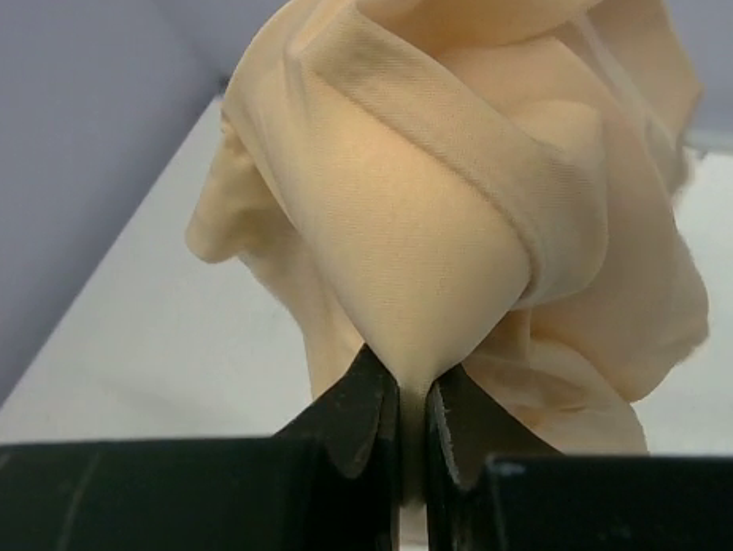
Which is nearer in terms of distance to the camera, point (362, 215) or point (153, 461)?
point (153, 461)

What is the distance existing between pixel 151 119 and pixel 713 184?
2.361ft

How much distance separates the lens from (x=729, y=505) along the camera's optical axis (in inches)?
1.24

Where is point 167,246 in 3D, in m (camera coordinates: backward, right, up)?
(-0.800, -0.248, 0.037)

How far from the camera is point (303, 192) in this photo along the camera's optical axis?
0.375ft

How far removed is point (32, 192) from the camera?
2.557 ft

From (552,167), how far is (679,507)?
8.1 centimetres

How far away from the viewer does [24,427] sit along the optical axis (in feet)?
2.414

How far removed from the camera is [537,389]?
13.6 cm

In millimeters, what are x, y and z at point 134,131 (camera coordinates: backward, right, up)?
(-870, -317, 199)

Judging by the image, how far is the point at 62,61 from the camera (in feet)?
2.531

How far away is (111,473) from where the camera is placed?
0.116 ft

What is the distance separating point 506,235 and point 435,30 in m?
0.041

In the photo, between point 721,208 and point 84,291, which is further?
point 84,291

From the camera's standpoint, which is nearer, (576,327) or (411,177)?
(411,177)

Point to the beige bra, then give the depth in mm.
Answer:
[484, 180], 102 mm

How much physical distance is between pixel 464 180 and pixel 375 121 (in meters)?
0.018

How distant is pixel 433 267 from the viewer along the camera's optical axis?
0.338 ft
